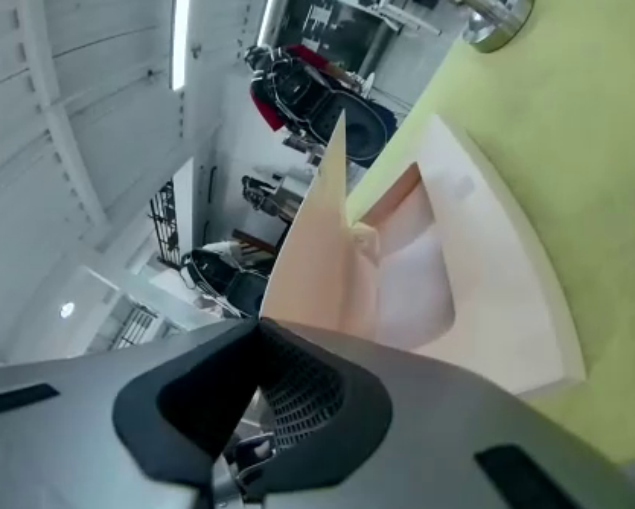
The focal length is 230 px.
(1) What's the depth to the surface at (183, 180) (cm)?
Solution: Around 391.6 cm
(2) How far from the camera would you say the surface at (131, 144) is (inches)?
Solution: Around 77.8 in
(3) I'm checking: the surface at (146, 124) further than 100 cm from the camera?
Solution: Yes
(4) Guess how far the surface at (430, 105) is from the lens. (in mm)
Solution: Around 421 mm
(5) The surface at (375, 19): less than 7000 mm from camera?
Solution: Yes
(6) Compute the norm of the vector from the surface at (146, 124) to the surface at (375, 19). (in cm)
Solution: Around 540.5 cm
